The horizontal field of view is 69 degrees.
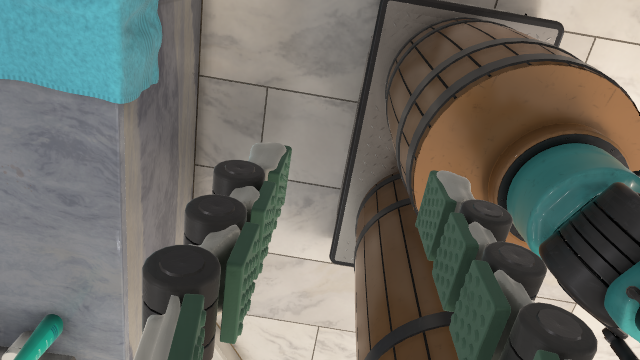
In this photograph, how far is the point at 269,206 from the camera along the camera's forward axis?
12.6 cm

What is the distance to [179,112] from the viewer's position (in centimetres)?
132.5

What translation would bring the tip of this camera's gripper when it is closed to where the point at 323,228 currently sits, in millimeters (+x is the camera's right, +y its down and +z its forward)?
(1, 162, 1511)

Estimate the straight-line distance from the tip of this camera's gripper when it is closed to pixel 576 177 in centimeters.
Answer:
54.1

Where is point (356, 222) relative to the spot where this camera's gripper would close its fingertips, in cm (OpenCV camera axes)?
(9.7, 11.6, 124.2)

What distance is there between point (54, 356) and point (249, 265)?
132.8cm

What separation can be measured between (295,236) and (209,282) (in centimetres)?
160.3

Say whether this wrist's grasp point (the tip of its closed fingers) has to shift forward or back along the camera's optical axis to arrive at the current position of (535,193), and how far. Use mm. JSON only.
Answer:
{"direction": "forward", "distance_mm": 476}

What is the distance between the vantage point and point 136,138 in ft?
3.423

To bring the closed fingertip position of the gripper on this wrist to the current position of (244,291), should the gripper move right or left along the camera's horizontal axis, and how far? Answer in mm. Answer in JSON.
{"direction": "left", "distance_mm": 28}

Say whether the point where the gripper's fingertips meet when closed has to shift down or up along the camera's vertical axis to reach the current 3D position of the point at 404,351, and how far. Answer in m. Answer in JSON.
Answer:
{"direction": "down", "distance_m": 0.272}

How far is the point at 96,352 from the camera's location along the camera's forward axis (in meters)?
1.172

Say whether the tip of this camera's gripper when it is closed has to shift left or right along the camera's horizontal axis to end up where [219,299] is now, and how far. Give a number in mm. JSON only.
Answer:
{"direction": "left", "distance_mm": 35}

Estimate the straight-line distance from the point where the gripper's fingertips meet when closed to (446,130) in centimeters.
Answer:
60.1

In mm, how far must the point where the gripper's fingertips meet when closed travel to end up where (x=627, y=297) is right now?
455

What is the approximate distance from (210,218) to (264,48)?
4.483ft

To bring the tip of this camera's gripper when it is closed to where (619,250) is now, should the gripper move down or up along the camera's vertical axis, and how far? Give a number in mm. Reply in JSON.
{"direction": "down", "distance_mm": 66}

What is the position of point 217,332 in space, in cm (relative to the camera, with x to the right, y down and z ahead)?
(-40.5, 60.3, 185.4)

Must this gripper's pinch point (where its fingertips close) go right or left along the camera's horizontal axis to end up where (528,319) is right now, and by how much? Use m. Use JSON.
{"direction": "right", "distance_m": 0.030}

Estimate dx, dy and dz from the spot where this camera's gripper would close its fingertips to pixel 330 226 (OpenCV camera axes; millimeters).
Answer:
(26, 154, 1506)
